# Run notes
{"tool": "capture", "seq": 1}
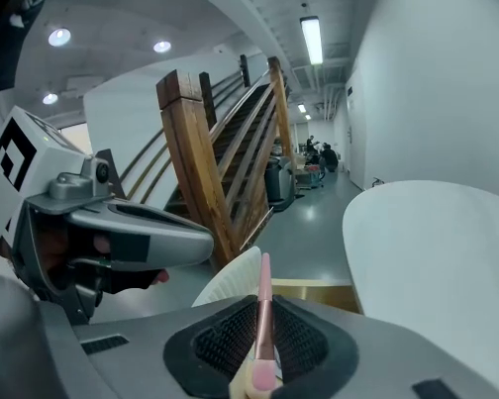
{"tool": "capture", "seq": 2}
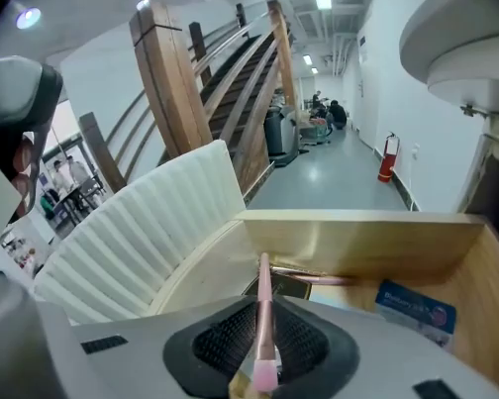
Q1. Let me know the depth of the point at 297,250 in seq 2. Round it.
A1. 15 cm

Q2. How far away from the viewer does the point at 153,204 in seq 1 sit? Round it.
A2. 191 cm

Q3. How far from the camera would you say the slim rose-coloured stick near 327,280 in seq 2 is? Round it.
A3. 15 cm

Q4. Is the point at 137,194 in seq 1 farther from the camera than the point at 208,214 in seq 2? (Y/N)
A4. Y

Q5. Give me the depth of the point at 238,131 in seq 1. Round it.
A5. 122 cm

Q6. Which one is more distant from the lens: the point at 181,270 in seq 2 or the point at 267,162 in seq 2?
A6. the point at 267,162 in seq 2

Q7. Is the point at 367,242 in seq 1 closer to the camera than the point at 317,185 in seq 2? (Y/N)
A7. Y

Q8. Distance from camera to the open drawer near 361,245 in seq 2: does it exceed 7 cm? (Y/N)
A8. Y

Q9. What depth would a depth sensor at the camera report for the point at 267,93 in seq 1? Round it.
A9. 175 cm

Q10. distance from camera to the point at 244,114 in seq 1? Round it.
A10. 144 cm

